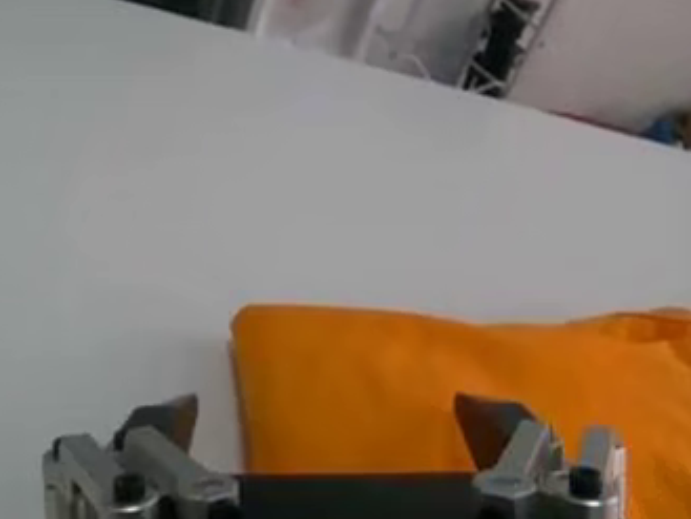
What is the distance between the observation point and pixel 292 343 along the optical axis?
0.274 metres

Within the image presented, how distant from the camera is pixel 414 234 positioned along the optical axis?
0.406m

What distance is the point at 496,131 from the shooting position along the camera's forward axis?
0.589 meters

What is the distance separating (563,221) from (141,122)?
295 millimetres

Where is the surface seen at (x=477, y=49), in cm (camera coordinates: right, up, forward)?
(37.4, 59.9, 200.0)

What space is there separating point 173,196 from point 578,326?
21.6 centimetres

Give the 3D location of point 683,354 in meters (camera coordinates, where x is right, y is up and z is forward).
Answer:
(0.172, -0.048, 0.367)

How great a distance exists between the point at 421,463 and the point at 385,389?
3.0 centimetres

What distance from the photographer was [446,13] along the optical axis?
1952 millimetres

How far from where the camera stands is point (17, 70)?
0.388 m

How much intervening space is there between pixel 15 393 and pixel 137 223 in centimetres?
11.5

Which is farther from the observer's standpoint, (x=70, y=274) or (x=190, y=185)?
(x=190, y=185)

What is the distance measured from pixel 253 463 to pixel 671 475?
0.575 feet

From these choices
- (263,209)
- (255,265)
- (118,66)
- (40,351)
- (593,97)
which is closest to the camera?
(40,351)

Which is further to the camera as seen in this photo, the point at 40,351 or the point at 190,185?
the point at 190,185

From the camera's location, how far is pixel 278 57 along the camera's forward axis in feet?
1.785

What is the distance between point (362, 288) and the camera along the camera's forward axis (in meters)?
0.346

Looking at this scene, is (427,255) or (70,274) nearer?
(70,274)

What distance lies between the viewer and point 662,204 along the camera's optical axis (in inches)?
23.57

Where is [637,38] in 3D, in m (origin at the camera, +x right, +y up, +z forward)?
(0.901, 0.684, 2.199)

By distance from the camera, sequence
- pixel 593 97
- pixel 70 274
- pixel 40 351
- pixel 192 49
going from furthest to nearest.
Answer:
pixel 593 97, pixel 192 49, pixel 70 274, pixel 40 351

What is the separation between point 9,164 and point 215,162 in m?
0.111

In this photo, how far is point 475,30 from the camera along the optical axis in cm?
200.6
